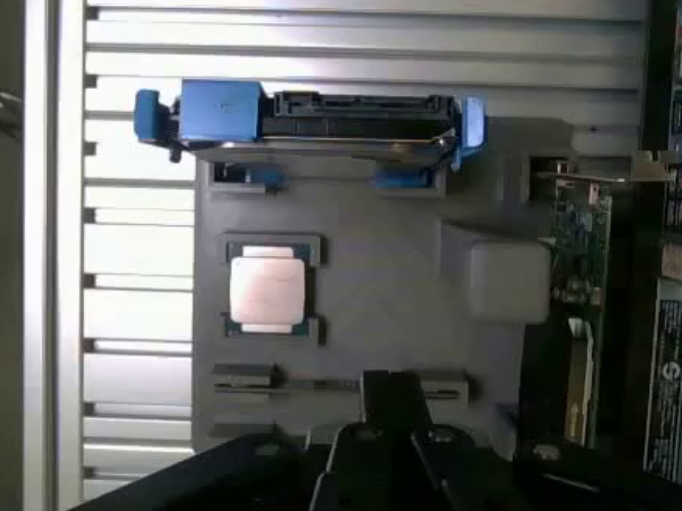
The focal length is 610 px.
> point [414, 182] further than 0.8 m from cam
no
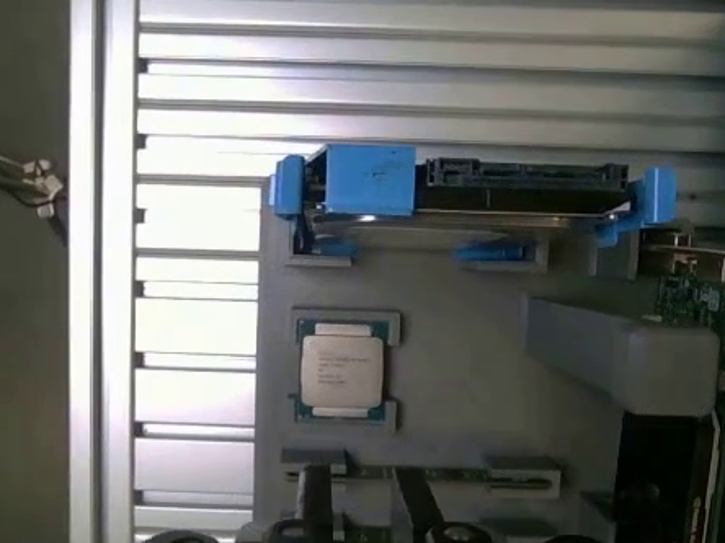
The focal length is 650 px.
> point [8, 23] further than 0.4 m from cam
yes
